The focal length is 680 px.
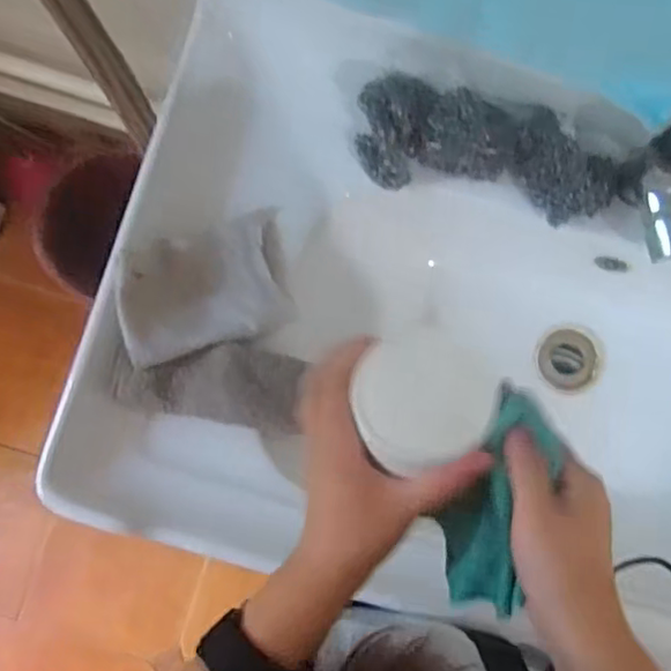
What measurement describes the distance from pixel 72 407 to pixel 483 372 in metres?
0.380

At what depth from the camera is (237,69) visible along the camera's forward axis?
60.5cm

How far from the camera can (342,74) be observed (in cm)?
60.2

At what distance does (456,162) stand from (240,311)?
21.8cm

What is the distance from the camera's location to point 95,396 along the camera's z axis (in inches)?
23.02

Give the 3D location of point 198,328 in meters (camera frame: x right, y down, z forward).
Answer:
(-0.104, -0.004, 0.588)

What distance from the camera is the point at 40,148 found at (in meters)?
1.331

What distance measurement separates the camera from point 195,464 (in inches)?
24.32

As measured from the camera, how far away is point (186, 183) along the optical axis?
0.606 metres

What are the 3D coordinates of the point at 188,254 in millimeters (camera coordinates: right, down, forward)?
(-113, -65, 603)

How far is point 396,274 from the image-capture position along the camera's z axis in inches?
26.17

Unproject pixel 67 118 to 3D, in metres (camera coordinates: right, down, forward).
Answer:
(-0.436, -0.367, 1.303)

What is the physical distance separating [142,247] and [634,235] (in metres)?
0.414

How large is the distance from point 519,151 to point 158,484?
41.2 cm

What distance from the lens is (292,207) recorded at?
616mm

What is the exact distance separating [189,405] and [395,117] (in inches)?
11.35

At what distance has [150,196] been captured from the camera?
1.944 feet

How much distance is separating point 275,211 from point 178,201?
77 millimetres
